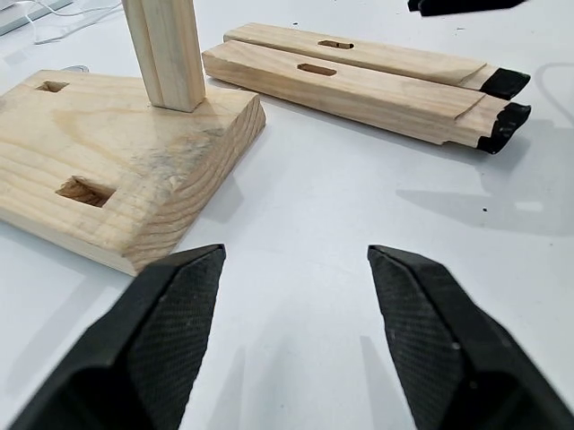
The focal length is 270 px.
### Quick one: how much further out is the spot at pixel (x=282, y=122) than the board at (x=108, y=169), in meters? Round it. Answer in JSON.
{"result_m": 0.05}

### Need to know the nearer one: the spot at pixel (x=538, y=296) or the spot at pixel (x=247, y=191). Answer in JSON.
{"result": "spot at pixel (x=538, y=296)"}

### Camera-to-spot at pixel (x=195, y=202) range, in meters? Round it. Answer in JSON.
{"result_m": 0.16}

